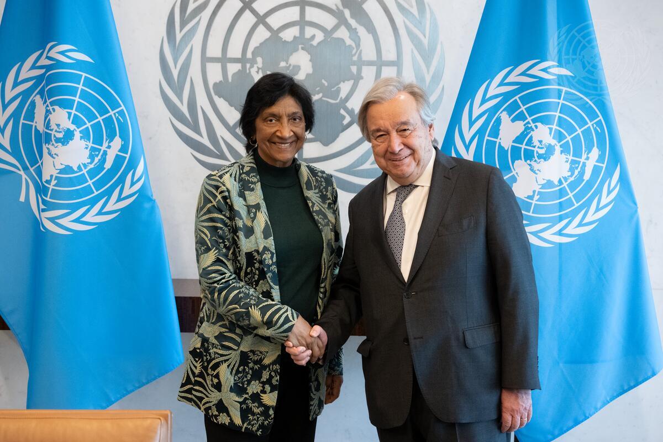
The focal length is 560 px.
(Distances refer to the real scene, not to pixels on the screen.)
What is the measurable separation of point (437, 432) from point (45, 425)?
987 mm

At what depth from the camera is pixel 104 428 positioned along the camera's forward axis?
1.24 m

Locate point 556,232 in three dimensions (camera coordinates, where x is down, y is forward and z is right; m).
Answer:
(0.05, 2.21, 0.89)

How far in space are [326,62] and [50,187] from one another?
4.26 ft

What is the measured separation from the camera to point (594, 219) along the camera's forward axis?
219 centimetres

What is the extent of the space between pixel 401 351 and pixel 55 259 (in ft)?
4.74

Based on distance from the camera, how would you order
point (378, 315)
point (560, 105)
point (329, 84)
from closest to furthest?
point (378, 315), point (560, 105), point (329, 84)

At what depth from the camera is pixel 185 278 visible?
105 inches

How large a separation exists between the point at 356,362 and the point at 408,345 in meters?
1.16

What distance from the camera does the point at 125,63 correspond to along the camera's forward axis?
8.66ft

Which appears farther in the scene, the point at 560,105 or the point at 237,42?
the point at 237,42

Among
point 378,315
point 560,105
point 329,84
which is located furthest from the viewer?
point 329,84

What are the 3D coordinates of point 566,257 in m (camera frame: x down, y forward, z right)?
(0.14, 2.20, 0.93)

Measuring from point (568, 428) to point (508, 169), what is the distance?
3.46 feet

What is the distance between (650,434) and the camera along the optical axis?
2.67 meters

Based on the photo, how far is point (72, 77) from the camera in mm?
2209

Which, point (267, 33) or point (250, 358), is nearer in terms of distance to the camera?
point (250, 358)

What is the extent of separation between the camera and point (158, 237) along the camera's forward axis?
2.27 meters

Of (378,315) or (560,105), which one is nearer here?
(378,315)

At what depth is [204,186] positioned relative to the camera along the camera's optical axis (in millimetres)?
1774

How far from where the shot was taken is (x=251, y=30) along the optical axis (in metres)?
2.60

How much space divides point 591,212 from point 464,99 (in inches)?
26.3

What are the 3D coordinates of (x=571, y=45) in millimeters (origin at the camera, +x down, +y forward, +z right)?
(-690, 2195, 942)
